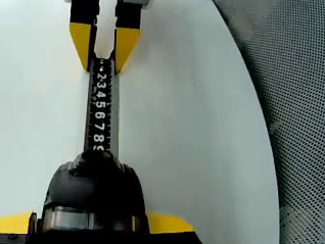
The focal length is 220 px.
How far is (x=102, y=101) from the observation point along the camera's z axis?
0.185 meters

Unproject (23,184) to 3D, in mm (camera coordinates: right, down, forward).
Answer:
(-104, 51, 139)

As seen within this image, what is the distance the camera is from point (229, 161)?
0.197 meters

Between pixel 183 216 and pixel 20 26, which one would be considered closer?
pixel 183 216

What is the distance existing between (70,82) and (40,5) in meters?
0.156

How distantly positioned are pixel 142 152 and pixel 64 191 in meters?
0.104

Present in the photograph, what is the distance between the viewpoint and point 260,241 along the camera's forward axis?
0.169m

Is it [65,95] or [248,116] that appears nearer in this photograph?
[65,95]

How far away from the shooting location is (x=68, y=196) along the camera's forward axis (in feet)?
0.246

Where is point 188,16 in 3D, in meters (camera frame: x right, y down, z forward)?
(0.045, -0.148, 0.288)

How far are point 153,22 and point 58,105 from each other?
0.165m

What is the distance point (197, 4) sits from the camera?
31.4 centimetres

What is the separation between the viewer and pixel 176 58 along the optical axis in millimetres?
239

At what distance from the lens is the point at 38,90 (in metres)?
0.178

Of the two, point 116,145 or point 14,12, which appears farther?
point 14,12

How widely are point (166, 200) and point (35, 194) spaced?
0.338 ft

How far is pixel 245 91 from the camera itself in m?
0.244
